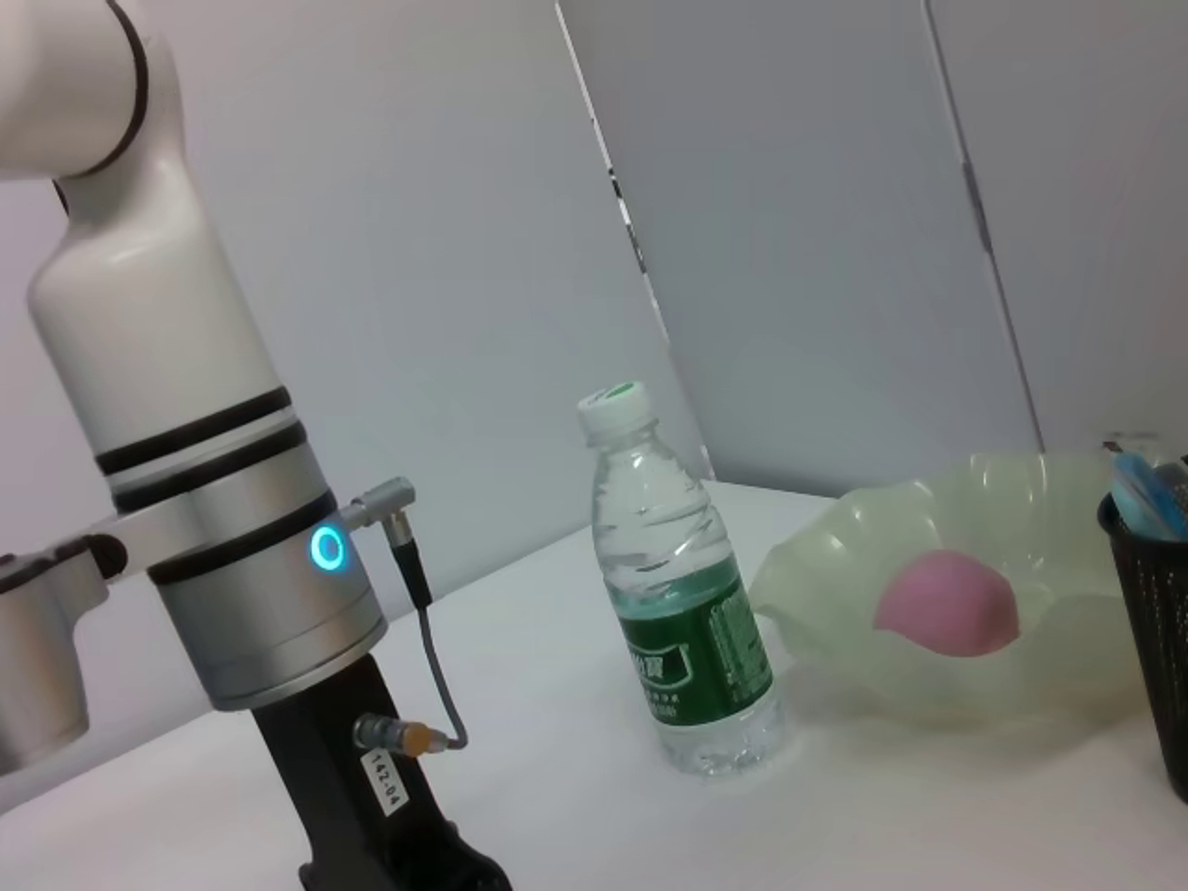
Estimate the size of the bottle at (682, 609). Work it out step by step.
Physical size ~ 17.9 cm
Opposite edges: (612, 389), (735, 771)
Size in the image = sqrt((735 - 612)**2 + (771 - 389)**2) = 401 px
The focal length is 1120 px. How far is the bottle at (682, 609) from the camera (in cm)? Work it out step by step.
Distance from the camera = focal length * physical size / size in the image = 1120 * 17.9 / 401 = 50.0 cm
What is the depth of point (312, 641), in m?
0.367
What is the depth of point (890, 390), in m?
0.730
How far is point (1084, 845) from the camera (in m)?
0.388
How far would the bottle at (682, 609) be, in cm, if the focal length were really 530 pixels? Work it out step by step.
Distance from the camera = focal length * physical size / size in the image = 530 * 17.9 / 401 = 23.7 cm
